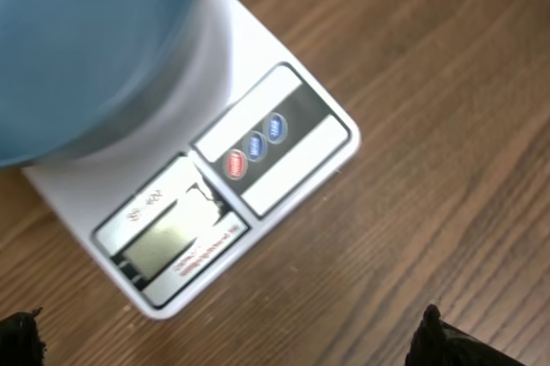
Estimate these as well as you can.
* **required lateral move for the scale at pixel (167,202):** left
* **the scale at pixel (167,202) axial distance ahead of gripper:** 0.115 metres
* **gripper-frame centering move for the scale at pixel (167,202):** 0.034 metres left, then 0.021 metres down
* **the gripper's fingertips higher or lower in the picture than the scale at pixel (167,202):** lower
